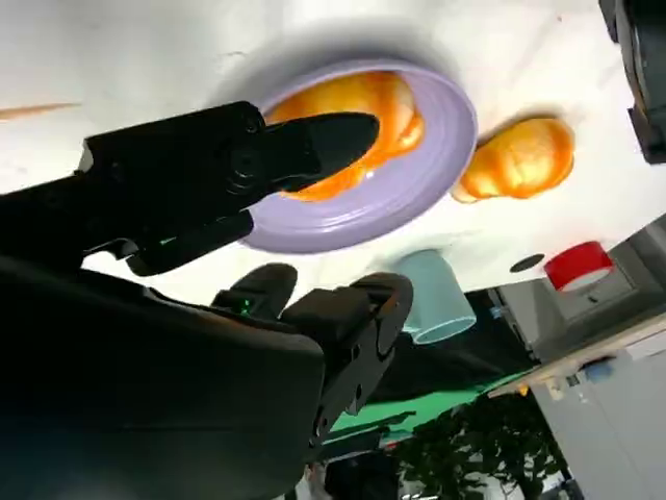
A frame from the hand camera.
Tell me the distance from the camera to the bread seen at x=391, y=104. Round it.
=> Approximately 23 cm.
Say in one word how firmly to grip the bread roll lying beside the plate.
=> Gently
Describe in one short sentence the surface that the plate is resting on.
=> The plate is on a white surface with faint marks.
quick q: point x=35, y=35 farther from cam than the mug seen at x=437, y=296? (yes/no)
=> No.
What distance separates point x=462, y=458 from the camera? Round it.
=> Approximately 366 cm.
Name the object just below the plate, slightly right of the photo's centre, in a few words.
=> A pale blue-green cup
